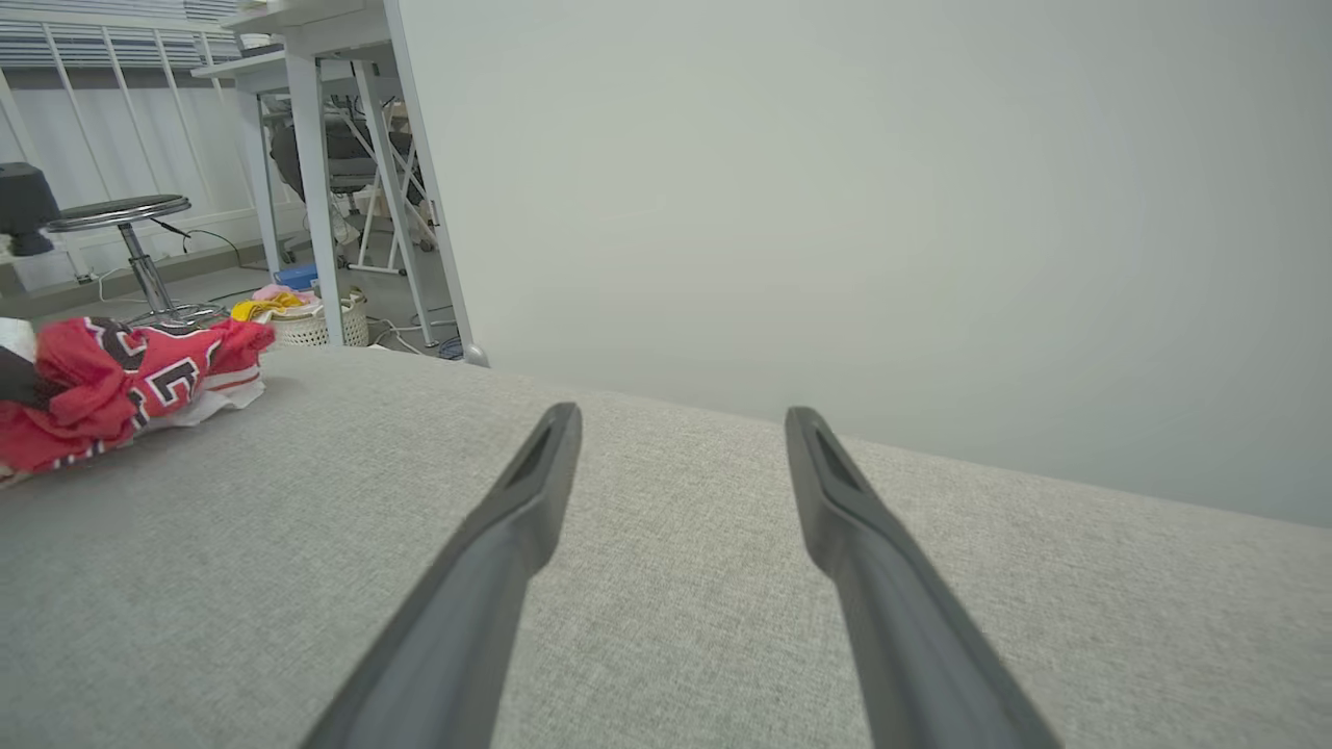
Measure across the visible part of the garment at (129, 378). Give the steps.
Physical size ≈ 7.0 cm
Endpoints: (113, 321), (145, 431)
Size in pixels = √((145 − 113)² + (431 − 321)²) = 115 px
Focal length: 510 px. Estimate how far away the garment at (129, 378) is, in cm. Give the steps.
Distance from the camera = focal length × physical size / size in pixels = 510 × 7.0 / 115 = 31.0 cm
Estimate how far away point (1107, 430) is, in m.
0.43
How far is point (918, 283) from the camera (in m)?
0.46
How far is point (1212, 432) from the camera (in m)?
0.40
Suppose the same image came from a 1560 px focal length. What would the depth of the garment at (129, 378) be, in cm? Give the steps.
Distance from the camera = focal length × physical size / size in pixels = 1560 × 7.0 / 115 = 95.0 cm
